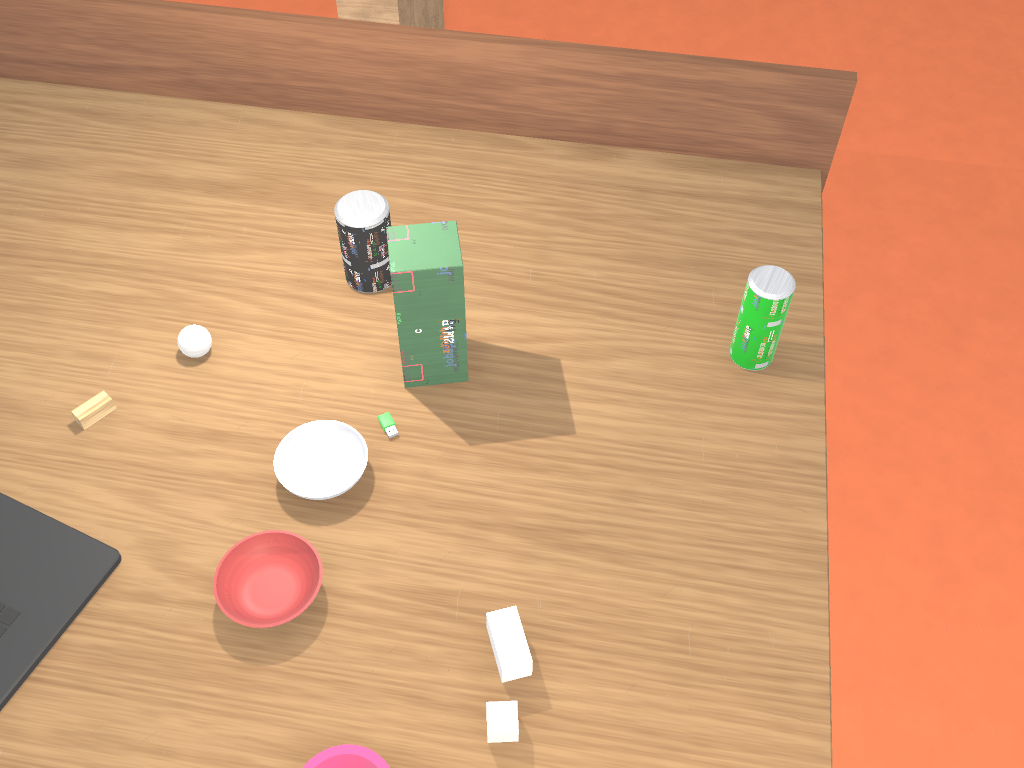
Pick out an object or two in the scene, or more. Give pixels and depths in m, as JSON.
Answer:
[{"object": "block", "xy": [509, 644], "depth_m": 1.013}, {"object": "bowl", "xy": [321, 459], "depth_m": 1.180}]

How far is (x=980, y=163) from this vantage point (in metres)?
2.46

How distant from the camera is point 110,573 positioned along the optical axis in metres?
1.09

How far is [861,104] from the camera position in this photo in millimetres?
2591

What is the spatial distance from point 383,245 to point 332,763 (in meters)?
0.62

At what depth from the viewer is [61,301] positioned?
1332 millimetres

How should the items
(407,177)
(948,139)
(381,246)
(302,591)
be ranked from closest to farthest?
(302,591) < (381,246) < (407,177) < (948,139)

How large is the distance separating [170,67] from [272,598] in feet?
2.87

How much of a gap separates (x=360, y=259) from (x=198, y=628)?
48.1 centimetres

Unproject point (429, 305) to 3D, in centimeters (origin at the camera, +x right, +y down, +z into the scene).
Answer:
(-9.0, -8.5, 114.1)

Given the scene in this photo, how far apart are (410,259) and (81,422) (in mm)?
433

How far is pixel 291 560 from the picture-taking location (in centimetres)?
109.8

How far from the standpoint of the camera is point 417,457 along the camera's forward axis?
1.19 metres

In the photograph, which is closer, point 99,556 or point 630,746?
point 630,746

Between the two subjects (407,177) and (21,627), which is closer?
(21,627)

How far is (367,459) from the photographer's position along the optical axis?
1151 mm

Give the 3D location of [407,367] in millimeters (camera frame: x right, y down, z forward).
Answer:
(-122, -19, 1219)

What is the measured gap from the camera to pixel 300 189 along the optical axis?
1464 mm
